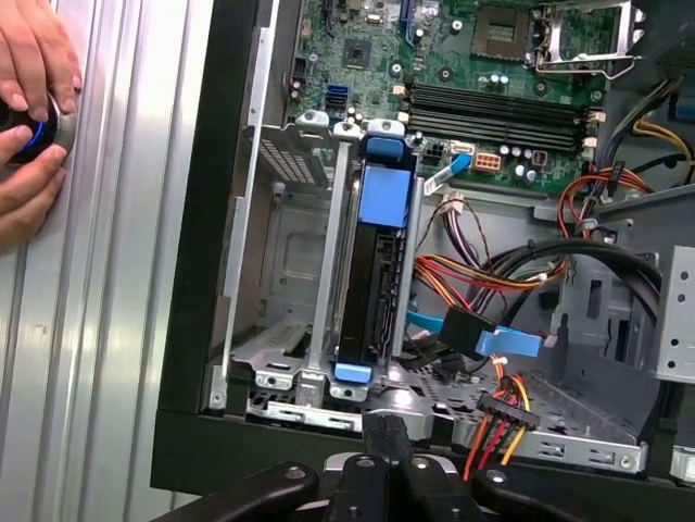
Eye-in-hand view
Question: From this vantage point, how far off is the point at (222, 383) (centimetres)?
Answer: 19.2cm

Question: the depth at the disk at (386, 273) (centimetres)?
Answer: 20.5cm

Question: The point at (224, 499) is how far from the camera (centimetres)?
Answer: 9.5cm

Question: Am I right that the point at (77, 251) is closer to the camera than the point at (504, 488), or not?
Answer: no

